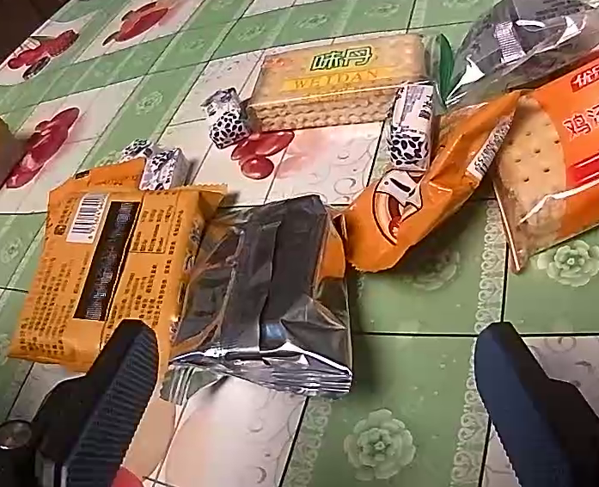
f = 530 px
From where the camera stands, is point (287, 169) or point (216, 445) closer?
point (216, 445)
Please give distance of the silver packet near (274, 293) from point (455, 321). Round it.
6 centimeters
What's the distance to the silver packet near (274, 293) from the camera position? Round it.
17 centimeters
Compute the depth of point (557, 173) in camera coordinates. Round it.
16 centimeters
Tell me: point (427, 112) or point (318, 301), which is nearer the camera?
point (318, 301)
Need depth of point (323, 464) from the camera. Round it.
16 centimeters
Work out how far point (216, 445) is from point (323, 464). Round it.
4 centimeters
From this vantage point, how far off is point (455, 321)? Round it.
17 centimeters
